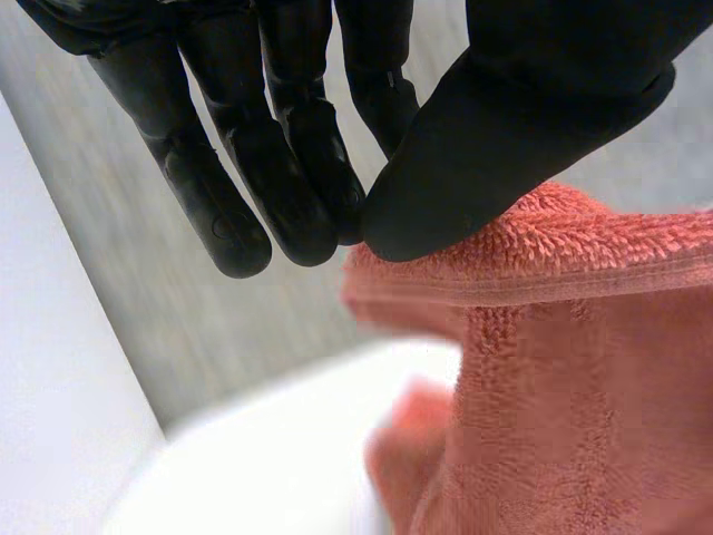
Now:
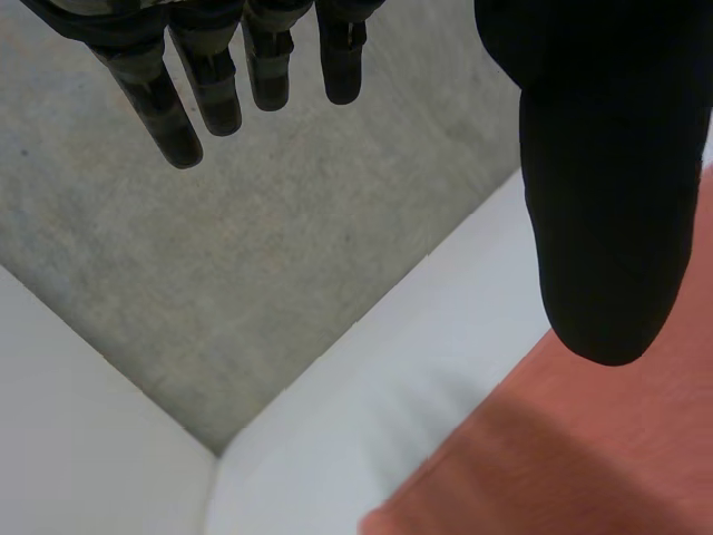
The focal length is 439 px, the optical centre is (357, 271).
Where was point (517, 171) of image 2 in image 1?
hidden
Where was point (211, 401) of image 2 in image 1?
[179, 380]
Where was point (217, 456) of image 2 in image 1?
[165, 431]
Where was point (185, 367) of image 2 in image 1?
[169, 342]
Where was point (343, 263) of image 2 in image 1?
[341, 304]
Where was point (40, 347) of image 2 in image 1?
[56, 282]
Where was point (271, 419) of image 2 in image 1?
[224, 418]
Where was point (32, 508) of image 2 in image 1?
out of view
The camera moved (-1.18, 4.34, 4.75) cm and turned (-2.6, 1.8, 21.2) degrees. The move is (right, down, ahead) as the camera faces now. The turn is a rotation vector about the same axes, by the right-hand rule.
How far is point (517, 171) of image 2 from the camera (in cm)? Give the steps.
In image 1: hidden, so can't triangulate
Depth by eye ~ 68.5 cm
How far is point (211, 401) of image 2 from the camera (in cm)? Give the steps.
In image 1: (179, 380)
Lens distortion: small
Without the rotation = (179, 380) rotated by (2.6, -1.8, -21.2) degrees = (214, 420)
Disparity in y = 420 - 401 = 19 px
Pixels from centre = 420 - 271 = 149 px
Depth = (focal length * move down - pixels from centre * move ahead) / disparity = (439 * 4.34 - 149 * 4.75) / 19 = (1905.26 - 707.75) / 19 = 1197.51 / 19 = 63.0 cm
